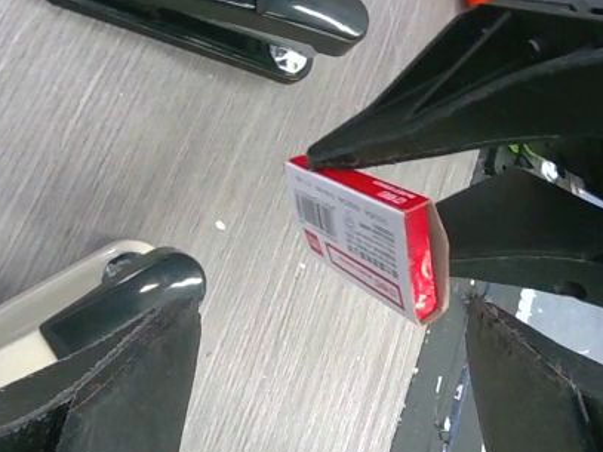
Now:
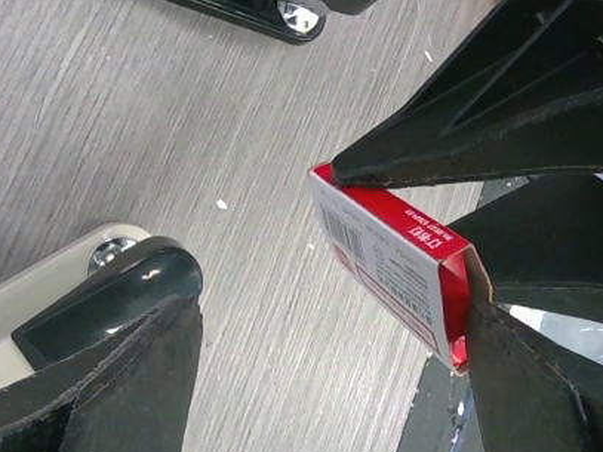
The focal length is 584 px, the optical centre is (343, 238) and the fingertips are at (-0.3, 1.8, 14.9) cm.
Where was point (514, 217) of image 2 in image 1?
[470, 207]
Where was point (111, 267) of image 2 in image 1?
[122, 274]
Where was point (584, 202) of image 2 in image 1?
[528, 194]
